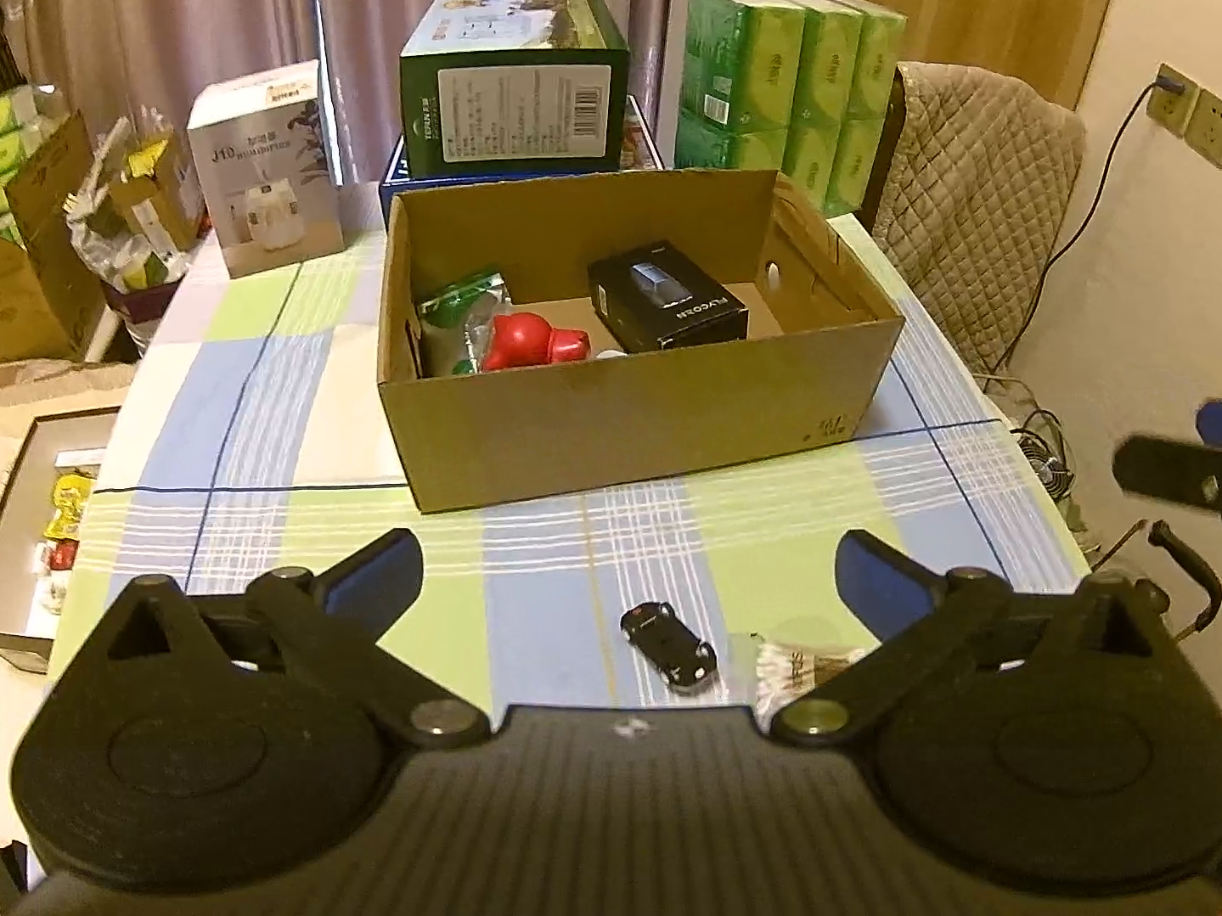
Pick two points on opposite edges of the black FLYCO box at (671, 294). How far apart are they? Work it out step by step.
True size: about 11.3 cm
Edges: (593, 303), (724, 288)
Size in pixels = sqrt((724 - 593)^2 + (303 - 288)^2) = 132 px
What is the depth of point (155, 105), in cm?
120.0
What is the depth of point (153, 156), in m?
0.864
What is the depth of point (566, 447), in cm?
39.7
